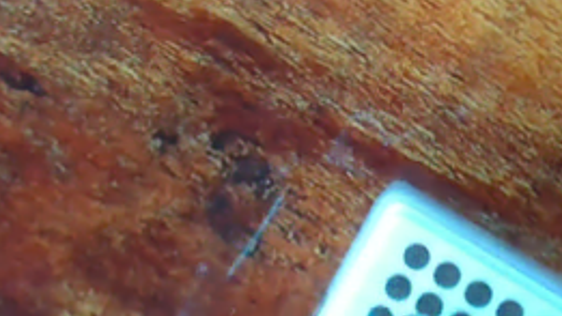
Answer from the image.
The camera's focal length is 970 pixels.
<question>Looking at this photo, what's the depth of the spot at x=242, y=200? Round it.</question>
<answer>35 cm.</answer>
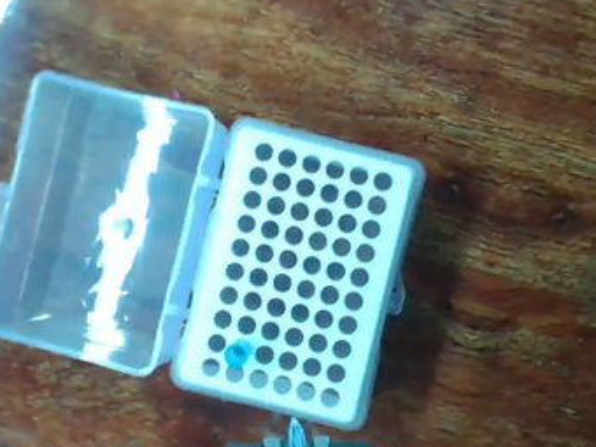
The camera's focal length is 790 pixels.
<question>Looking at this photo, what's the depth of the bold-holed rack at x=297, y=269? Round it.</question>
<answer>34 cm.</answer>
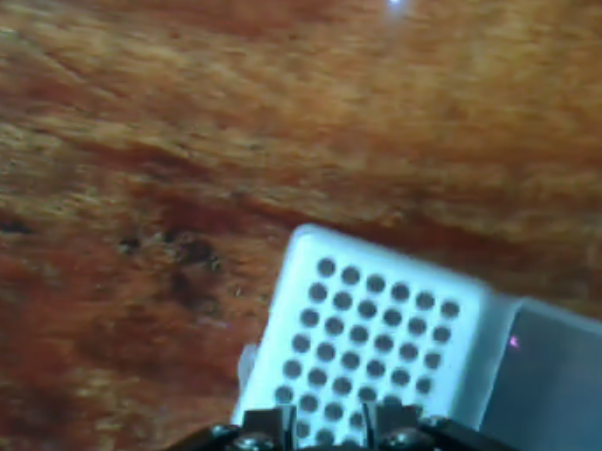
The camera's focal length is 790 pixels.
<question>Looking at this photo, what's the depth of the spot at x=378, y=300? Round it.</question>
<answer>31 cm.</answer>
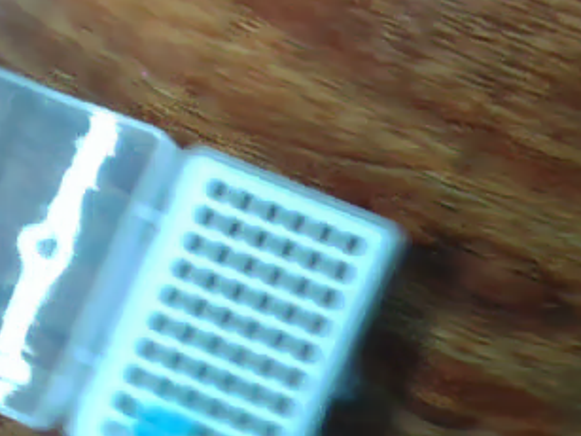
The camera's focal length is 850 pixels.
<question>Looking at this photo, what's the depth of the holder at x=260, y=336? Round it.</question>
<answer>33 cm.</answer>
